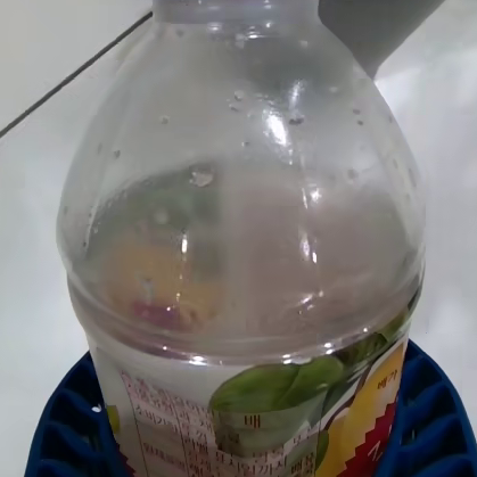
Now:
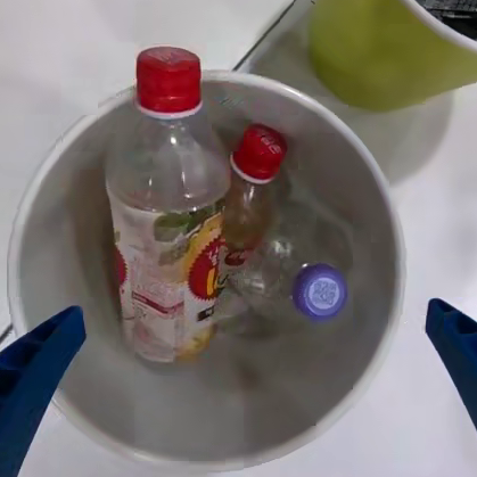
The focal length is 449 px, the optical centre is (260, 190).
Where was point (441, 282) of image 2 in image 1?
out of view
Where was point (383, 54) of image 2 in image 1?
out of view
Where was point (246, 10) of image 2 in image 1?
out of view
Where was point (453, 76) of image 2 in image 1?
out of view
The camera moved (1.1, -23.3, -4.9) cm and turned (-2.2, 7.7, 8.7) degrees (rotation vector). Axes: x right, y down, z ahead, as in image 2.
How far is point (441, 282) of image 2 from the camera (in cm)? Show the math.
Match in image 1: out of view, so can't triangulate
Depth by eye ≈ 49.2 cm
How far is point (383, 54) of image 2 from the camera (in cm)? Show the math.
Match in image 1: out of view, so can't triangulate
Depth by eye ≈ 31.8 cm
